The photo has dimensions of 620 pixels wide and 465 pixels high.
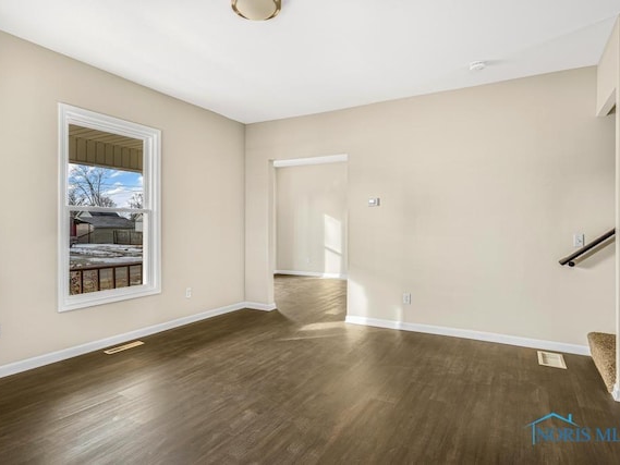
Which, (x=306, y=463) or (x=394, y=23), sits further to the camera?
(x=394, y=23)

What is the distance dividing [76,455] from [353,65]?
12.3ft

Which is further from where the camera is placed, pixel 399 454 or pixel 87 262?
pixel 87 262

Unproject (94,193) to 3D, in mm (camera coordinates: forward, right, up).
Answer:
(3712, -2223, 404)

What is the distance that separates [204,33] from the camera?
2995 millimetres

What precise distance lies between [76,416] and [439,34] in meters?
3.96

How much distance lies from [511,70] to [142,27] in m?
3.49

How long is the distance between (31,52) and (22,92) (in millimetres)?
371

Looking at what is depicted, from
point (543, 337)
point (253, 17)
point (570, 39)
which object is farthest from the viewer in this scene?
point (543, 337)

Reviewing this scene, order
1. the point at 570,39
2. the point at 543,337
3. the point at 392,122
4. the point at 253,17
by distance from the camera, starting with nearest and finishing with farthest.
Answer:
the point at 253,17 → the point at 570,39 → the point at 543,337 → the point at 392,122

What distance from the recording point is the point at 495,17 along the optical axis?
2.85 metres

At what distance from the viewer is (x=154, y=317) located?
4333 mm

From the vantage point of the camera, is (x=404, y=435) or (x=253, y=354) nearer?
(x=404, y=435)

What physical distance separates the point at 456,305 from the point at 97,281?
13.0 feet

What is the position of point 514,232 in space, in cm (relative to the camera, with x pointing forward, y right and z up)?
(400, 218, 0)

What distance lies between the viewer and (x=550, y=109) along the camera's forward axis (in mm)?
3834

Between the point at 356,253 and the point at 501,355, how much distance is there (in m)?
2.00

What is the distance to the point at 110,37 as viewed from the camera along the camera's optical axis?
3057 millimetres

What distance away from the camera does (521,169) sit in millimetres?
3958

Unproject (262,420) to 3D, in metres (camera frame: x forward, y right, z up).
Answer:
(2.40, -0.32, -1.24)

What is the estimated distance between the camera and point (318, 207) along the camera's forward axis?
933 centimetres

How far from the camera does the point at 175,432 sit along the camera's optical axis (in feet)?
7.35

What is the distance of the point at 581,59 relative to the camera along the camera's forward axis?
355 centimetres
